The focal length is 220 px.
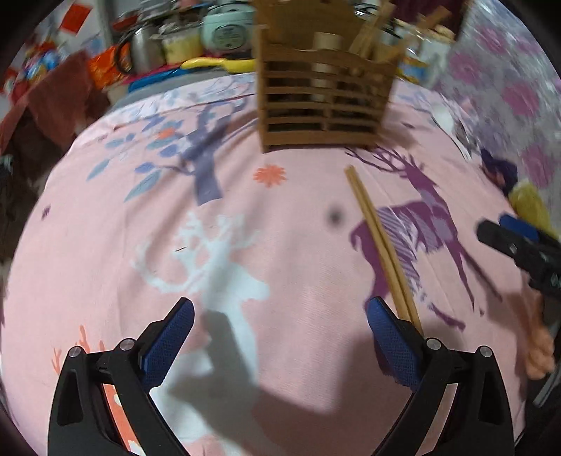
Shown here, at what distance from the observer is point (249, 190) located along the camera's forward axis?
0.18m

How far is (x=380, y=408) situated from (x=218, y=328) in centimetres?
12.0

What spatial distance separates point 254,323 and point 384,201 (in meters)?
0.16

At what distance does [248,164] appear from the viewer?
0.20 m

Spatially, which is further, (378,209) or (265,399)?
(378,209)

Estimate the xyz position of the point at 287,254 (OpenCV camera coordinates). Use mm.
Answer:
(4, 11, 153)

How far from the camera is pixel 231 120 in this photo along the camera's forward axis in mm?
239

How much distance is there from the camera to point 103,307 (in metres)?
0.12

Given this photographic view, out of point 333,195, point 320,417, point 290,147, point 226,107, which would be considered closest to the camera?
point 320,417

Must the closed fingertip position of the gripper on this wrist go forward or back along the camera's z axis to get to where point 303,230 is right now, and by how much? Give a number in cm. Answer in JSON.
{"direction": "forward", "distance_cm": 3.4}

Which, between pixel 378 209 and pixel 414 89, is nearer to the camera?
pixel 378 209

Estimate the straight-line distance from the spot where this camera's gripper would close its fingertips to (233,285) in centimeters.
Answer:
3.3

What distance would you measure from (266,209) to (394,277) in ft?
0.37

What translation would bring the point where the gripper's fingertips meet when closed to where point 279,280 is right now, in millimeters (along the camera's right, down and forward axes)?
(-1, -7, 12)

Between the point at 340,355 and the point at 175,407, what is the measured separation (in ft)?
0.36

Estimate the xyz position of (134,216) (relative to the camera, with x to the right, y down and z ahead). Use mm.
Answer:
(-131, -20, 159)

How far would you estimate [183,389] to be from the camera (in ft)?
0.32

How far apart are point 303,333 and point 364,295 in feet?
0.17

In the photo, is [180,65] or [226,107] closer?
[226,107]

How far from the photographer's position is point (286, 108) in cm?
18.5

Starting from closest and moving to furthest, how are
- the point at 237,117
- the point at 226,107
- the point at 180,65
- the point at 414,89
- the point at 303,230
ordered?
1. the point at 303,230
2. the point at 237,117
3. the point at 226,107
4. the point at 414,89
5. the point at 180,65

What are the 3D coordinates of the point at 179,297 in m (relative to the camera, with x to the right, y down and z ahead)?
(-0.069, 0.039, 0.130)

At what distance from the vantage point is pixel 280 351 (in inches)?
4.64

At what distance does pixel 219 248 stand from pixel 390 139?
260 mm

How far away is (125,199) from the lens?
0.553 feet

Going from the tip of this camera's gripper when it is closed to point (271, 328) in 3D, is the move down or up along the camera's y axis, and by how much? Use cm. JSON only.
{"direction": "down", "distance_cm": 2.1}

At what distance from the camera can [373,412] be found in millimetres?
95
